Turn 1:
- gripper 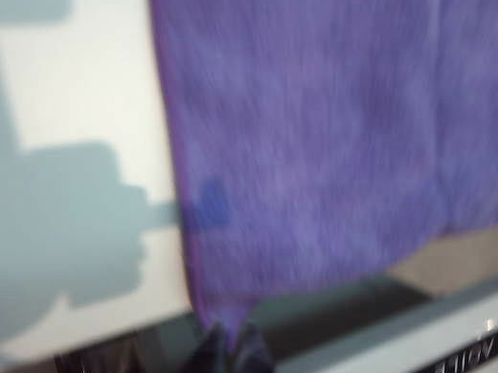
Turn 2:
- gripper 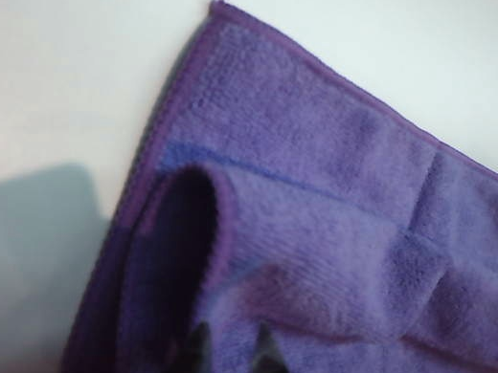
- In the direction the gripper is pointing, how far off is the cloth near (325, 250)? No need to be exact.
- 61 mm
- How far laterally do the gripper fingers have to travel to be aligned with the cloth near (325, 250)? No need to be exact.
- Right 27 mm
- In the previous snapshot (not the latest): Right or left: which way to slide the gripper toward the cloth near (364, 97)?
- Right
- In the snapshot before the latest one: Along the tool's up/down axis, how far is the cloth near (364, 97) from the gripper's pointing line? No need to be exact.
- Up 3 mm
